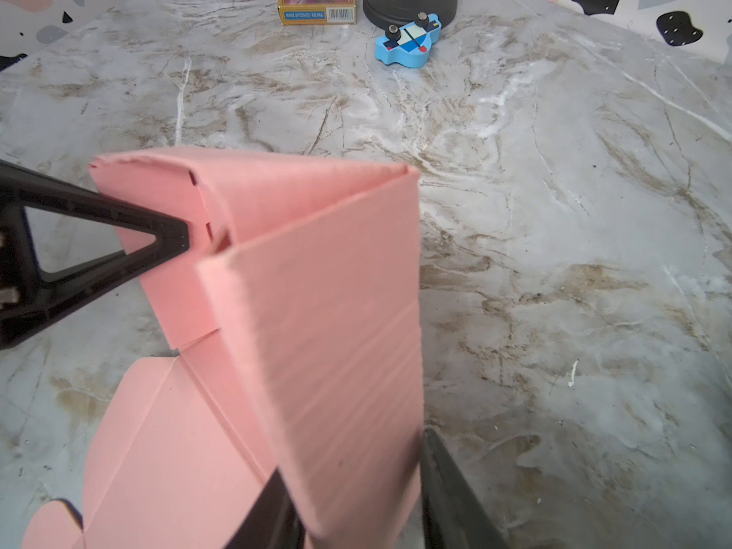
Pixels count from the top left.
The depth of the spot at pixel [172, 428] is 185 mm.
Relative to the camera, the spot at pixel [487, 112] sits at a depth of 305 mm.
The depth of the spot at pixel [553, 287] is 231 mm.
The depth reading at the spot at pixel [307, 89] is 319 mm.
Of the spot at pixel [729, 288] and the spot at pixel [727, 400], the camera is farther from the spot at pixel [729, 288].
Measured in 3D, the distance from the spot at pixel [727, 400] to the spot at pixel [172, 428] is 349 mm.
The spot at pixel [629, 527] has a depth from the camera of 174 mm.
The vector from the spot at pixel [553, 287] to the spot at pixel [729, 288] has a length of 131 mm.
